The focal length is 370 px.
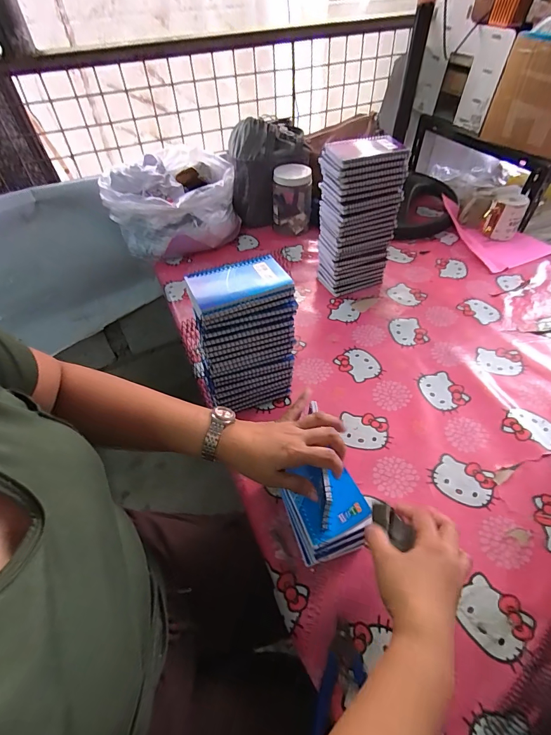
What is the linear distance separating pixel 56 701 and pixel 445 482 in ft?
1.662

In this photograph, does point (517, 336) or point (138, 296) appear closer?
point (517, 336)

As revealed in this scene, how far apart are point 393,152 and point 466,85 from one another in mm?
649

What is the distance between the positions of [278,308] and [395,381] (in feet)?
0.943

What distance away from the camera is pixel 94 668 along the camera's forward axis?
0.205 meters

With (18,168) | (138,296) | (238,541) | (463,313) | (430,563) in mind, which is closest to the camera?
(430,563)

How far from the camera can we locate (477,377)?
670 mm

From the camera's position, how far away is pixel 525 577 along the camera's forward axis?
1.478 feet

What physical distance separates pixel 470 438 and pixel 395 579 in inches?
12.82

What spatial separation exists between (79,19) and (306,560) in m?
1.946

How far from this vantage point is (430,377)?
667 mm

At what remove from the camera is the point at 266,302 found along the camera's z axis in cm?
49.1

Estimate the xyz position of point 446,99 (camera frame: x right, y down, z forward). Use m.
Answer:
(0.512, -0.803, 1.097)

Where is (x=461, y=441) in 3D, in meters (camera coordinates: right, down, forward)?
(0.296, 0.117, 0.581)

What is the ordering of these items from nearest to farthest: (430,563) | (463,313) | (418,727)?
1. (418,727)
2. (430,563)
3. (463,313)

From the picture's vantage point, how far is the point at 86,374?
0.426m

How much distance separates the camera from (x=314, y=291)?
86.4 centimetres

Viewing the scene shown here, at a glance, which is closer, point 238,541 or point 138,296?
point 238,541

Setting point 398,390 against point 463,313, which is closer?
point 398,390

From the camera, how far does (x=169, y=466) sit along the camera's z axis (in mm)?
1379

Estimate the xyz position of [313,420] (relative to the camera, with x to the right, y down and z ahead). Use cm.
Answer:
(4.5, 6.4, 43.9)

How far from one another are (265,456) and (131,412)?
16.1 cm

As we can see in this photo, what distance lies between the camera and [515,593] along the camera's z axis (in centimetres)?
43.9
